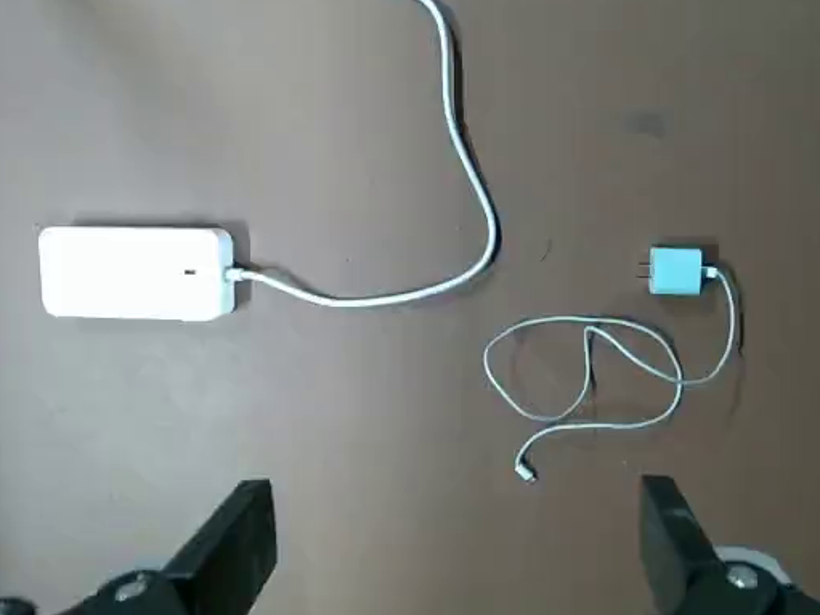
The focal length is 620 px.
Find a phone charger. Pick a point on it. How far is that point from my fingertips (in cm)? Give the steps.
Where the fingertips would meet: at (462, 482), depth ≈ 15.6 cm
Phone charger: at (164, 273), depth ≈ 59.0 cm
Ahead = object depth - fingertip depth = 59.0 - 15.6 = 43.4 cm
Right of the fingertips ≈ -30.8 cm
Down from the fingertips ≈ -4.6 cm
Distance = sqrt(ahead^2 + right^2 + down^2) = sqrt(43.4^2 + (-30.8)^2 + (-4.6)^2) = 53.4 cm
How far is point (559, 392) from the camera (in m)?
0.609
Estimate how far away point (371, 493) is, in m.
0.631
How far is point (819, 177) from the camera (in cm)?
57.1
